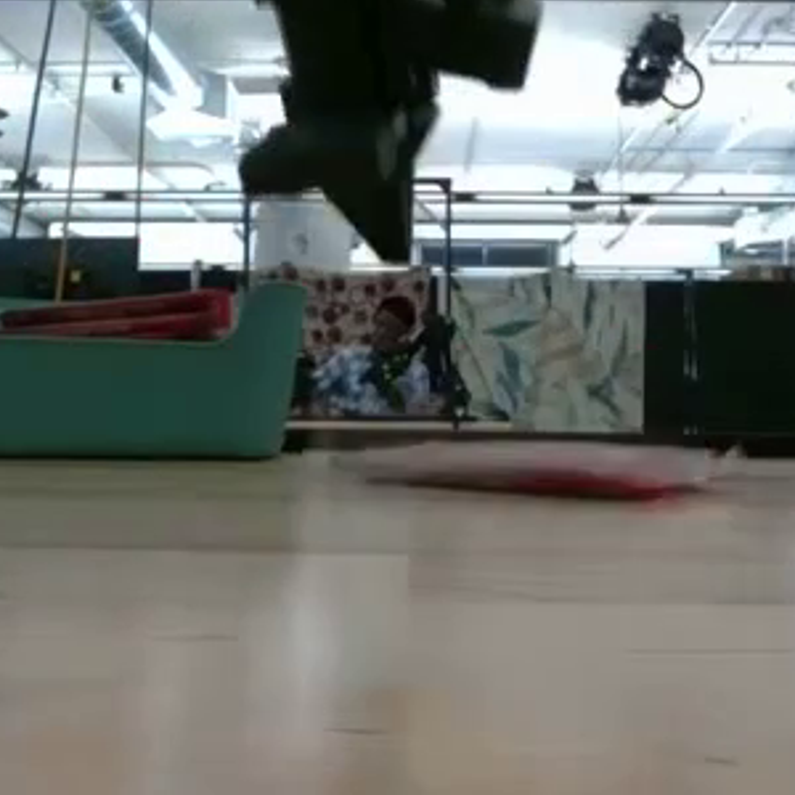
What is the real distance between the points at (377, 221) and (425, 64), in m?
0.082
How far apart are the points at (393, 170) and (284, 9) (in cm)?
9.7
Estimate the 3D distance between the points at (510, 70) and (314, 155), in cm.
9.6
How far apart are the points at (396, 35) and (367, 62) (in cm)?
1.8
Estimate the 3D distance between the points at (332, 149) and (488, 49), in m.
0.087
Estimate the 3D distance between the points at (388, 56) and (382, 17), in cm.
1.5
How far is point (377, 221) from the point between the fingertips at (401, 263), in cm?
3.2
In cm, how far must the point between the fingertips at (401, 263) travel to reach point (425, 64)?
10.9
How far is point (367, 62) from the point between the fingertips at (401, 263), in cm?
11.0
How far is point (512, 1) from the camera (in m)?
0.366
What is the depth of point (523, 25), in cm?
34.3
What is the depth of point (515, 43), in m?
0.347
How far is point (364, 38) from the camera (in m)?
0.355
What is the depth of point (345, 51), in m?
0.356
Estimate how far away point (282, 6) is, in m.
0.359
